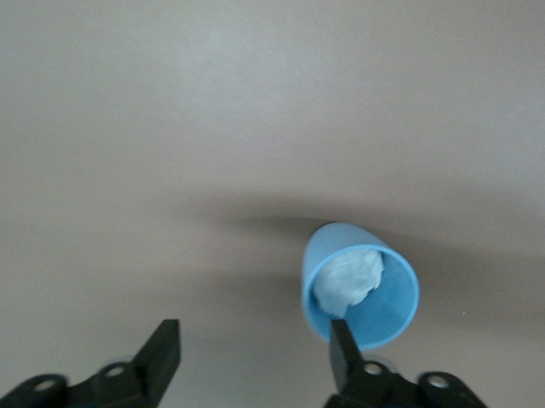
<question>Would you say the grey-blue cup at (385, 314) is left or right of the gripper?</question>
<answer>right</answer>
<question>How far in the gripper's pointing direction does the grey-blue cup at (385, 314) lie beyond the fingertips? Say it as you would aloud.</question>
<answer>nine centimetres</answer>
